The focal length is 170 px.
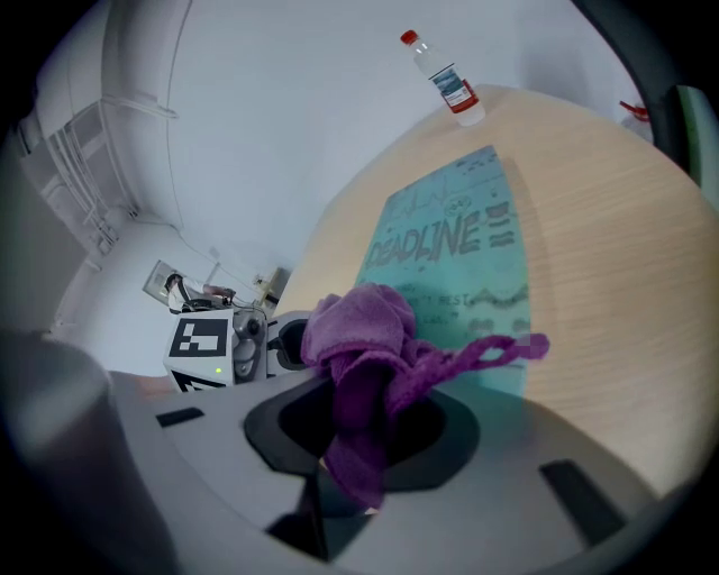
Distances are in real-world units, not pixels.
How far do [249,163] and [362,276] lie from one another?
121.2cm

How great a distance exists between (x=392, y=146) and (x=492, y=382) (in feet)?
2.678

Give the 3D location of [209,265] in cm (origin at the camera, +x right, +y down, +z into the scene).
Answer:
(-237.7, -28.2, 207.2)

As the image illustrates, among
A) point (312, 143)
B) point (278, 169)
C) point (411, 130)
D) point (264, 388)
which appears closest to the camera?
point (264, 388)

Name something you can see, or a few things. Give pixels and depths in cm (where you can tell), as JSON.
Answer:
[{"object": "cloth", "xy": [363, 357]}, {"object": "book", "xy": [463, 253], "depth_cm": 11.8}]

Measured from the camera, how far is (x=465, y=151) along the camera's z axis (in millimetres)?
224

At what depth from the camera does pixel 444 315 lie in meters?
0.109

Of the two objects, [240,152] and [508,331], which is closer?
[508,331]

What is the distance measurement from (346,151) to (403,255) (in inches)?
33.58

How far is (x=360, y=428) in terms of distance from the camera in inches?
3.25

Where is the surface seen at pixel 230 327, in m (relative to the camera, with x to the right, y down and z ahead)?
(-0.138, 0.045, 0.147)

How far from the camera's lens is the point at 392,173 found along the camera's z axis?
0.420 metres

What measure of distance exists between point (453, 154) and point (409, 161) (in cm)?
16.0

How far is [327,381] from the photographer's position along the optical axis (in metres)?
0.082

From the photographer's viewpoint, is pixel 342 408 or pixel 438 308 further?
pixel 438 308

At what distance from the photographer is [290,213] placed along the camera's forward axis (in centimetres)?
117.3

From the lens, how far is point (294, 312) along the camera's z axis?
21.8 cm

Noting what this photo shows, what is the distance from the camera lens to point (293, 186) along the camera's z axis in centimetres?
96.3
